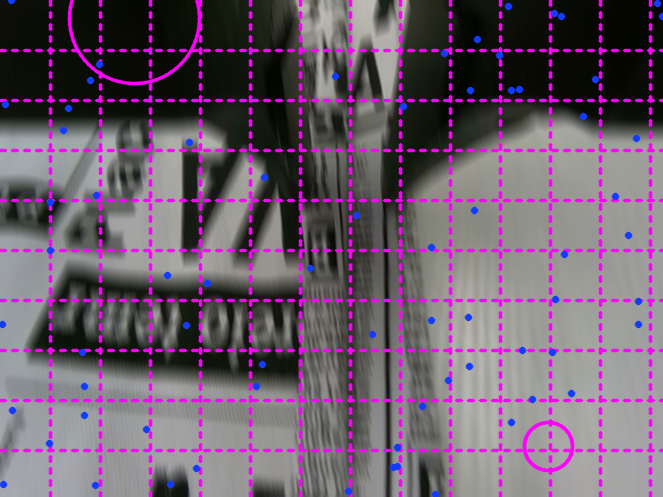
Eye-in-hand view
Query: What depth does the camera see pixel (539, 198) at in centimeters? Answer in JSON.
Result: {"answer_cm": 15.3}
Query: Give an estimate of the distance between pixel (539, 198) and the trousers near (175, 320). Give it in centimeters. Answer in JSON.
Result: {"answer_cm": 14.0}
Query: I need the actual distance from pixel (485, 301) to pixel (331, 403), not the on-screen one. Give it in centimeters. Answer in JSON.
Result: {"answer_cm": 6.1}
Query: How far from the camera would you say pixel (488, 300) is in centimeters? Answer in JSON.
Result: {"answer_cm": 13.6}
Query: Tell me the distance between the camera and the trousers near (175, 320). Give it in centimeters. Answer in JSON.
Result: {"answer_cm": 13.9}
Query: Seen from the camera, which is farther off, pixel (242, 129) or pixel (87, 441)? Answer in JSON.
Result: {"answer": "pixel (87, 441)"}
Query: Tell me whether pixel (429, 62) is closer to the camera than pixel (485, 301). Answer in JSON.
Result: {"answer": true}
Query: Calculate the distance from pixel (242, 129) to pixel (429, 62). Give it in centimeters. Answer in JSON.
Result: {"answer_cm": 4.0}
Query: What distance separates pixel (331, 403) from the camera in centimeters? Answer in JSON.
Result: {"answer_cm": 11.8}
